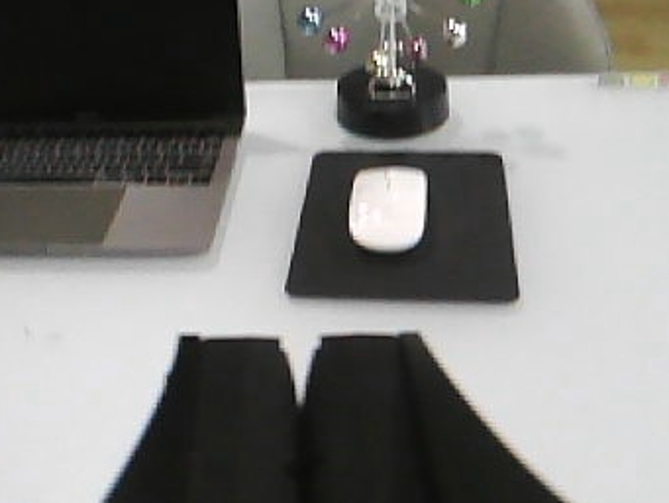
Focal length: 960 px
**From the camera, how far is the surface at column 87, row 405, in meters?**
around 0.615 m

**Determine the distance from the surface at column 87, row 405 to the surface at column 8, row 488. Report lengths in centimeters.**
around 7.0 cm

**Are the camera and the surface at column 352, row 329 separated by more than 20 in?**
yes

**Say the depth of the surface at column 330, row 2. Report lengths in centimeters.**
around 109.4 cm

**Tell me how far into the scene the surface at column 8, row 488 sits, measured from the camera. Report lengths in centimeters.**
around 56.6 cm

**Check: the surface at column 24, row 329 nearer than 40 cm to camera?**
no

